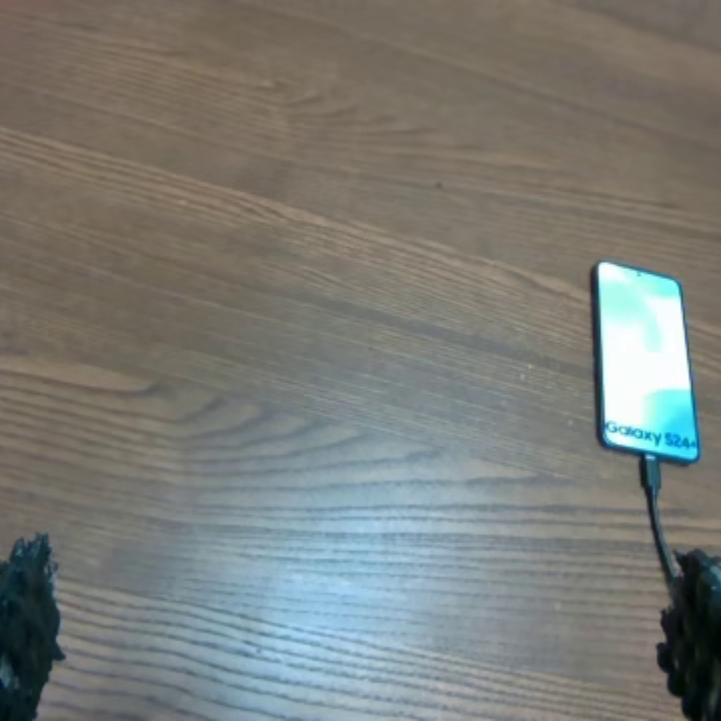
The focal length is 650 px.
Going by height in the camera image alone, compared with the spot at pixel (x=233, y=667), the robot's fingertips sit higher.
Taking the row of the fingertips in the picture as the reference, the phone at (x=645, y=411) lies above it.
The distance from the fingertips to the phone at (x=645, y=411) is 41.9 cm.
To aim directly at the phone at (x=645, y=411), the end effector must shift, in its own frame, down.
